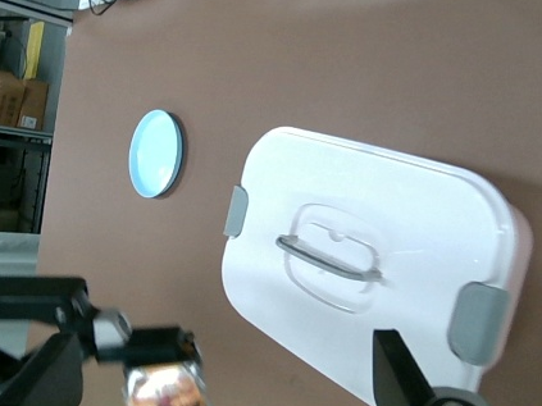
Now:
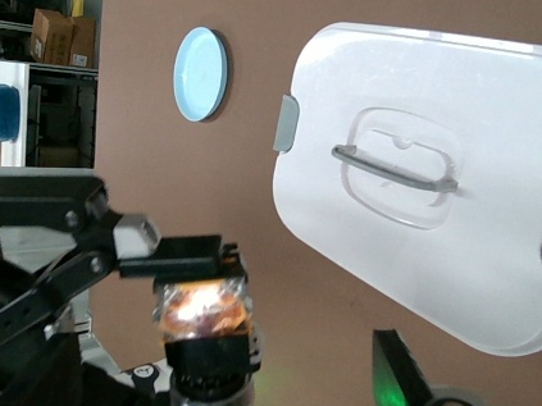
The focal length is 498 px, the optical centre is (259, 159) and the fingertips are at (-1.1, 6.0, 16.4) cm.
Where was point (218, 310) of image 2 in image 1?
[176, 390]
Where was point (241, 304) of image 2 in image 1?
[196, 385]
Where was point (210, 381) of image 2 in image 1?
out of view
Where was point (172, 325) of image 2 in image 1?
[138, 403]
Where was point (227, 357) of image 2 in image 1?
out of view
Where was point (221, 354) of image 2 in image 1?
out of view
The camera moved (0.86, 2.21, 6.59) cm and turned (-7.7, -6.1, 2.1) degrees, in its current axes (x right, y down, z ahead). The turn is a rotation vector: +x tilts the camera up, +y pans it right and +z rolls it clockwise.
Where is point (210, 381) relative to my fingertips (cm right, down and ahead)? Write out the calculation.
In image 1: out of view, so can't triangulate
Depth ≈ 16.8 cm
Right of the camera = (x − centre x) × depth ÷ focal length = (210 − 259) × 16.8 ÷ 498 = -1.7 cm
Down from the camera = (y − centre y) × depth ÷ focal length = (381 − 159) × 16.8 ÷ 498 = 7.5 cm
Offset = (right, down, depth) − fingertips = (-1.7, 7.5, 16.8) − (-1.1, 6.0, 16.4) = (-0.6, 1.5, 0.4) cm
Between the fingers? maybe
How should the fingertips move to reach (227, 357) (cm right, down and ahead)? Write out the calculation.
In image 1: out of view, so can't triangulate
Depth ≈ 16.4 cm
Right of the camera = (x − centre x) × depth ÷ focal length = (227 − 259) × 16.4 ÷ 498 = -1.1 cm
Down from the camera = (y − centre y) × depth ÷ focal length = (357 − 159) × 16.4 ÷ 498 = 6.5 cm
Offset = (right, down, depth) − fingertips = (-1.1, 6.5, 16.4) − (-1.1, 6.0, 16.4) = (0.0, 0.5, 0.0) cm
Between the fingers? yes
